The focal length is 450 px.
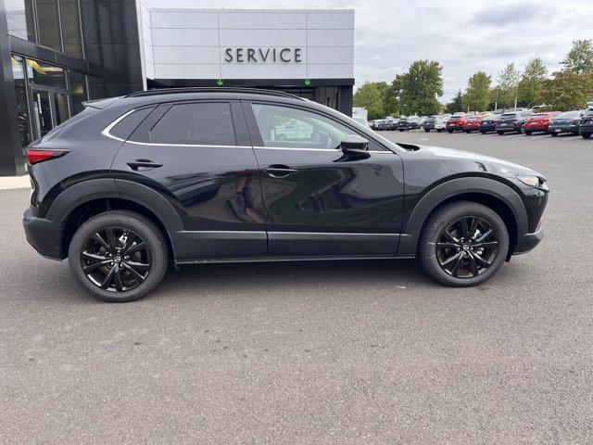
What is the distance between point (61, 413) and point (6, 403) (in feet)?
1.15

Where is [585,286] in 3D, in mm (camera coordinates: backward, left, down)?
(-4004, -2565, 572)

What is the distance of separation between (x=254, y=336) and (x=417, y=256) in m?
1.77

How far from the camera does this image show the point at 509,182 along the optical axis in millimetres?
3947

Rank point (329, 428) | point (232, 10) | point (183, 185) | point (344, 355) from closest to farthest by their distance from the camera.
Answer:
point (329, 428), point (344, 355), point (183, 185), point (232, 10)

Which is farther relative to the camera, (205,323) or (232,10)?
(232,10)

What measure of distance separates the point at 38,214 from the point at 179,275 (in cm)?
135

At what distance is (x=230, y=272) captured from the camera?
453 cm

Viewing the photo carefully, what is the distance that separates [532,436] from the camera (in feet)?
7.14

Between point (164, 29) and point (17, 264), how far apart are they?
18.5 metres

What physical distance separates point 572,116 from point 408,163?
27.1m

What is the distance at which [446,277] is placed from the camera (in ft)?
13.1

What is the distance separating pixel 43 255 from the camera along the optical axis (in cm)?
378

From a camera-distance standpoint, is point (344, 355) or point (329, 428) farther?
point (344, 355)

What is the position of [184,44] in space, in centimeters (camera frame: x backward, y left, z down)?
(-2088, 517, -826)

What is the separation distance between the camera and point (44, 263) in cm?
479

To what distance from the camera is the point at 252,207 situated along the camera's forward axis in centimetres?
373

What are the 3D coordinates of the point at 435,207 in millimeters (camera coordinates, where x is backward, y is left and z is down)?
(-3930, -1208, -133)

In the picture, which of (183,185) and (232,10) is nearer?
(183,185)

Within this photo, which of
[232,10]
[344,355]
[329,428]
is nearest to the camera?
[329,428]

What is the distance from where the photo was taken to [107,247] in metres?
3.70

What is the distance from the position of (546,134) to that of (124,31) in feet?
85.1

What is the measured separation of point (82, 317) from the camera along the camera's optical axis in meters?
3.52
